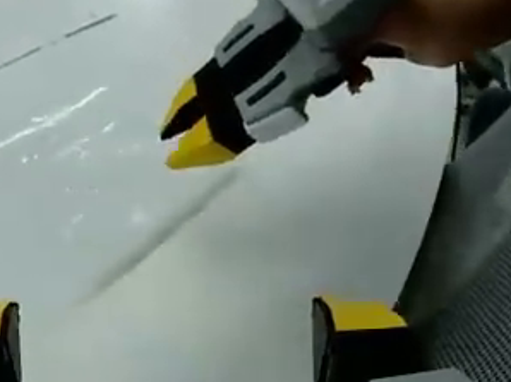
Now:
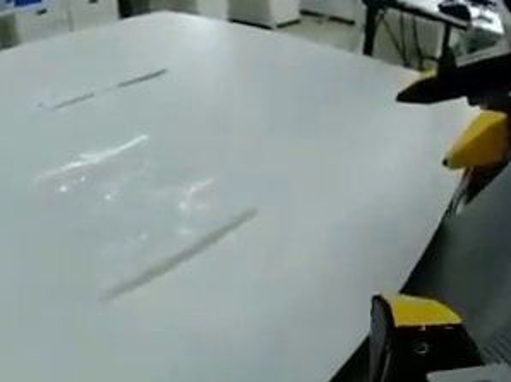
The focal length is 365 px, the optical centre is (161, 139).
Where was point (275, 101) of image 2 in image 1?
hidden
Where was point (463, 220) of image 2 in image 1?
[471, 161]
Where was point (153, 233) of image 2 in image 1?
[130, 202]
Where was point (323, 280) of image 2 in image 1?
[332, 236]
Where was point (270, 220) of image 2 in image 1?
[260, 171]
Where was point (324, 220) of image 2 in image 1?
[321, 166]
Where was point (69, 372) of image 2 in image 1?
out of view
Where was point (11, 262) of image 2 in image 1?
out of view
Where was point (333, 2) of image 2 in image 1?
out of view
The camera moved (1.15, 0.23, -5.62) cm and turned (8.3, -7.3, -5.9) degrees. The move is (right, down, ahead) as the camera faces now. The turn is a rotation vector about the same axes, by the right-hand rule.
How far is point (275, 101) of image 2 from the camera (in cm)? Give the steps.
In image 1: hidden, so can't triangulate
Depth by eye ≈ 58.2 cm
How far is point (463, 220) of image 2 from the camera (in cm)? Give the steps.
In image 1: (471, 161)
Lens distortion: too large to triangulate
Depth by eye ≈ 28.8 cm
